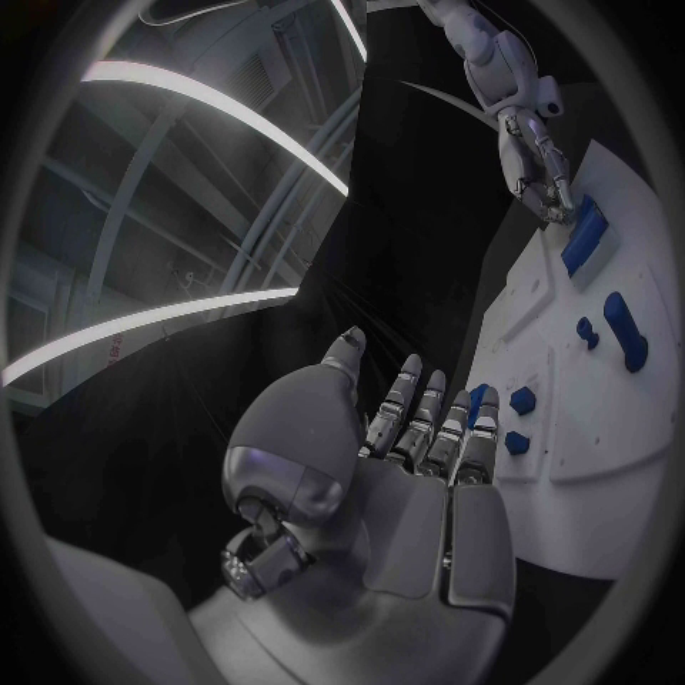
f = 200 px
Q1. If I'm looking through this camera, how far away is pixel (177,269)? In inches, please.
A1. Relative to the camera, pixel (177,269) sits at a depth of 75.4 inches.

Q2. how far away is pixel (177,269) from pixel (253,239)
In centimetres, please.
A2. The straight-line distance between pixel (253,239) and pixel (177,269) is 109.2 centimetres.

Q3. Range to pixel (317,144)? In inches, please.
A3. In this image, the depth of pixel (317,144) is roughly 89.0 inches.

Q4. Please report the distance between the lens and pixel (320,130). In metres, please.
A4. The depth of pixel (320,130) is 2.184 metres.

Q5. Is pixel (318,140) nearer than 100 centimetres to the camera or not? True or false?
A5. false

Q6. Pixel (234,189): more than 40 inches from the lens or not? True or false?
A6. true

